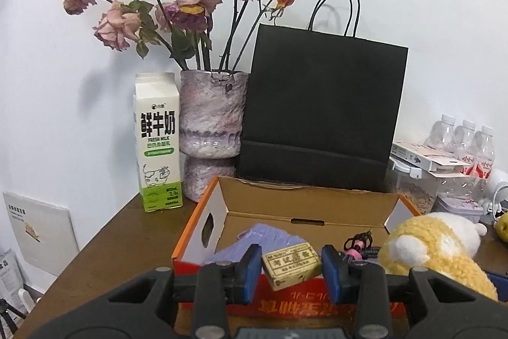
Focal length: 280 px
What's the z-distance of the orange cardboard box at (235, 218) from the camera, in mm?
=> About 461 mm.
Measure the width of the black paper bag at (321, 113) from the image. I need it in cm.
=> About 24.9 cm.
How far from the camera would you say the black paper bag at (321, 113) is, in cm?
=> About 44.5 cm.
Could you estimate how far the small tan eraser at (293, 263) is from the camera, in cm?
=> About 14.7 cm.
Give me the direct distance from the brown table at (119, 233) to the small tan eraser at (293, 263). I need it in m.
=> About 0.353 m.
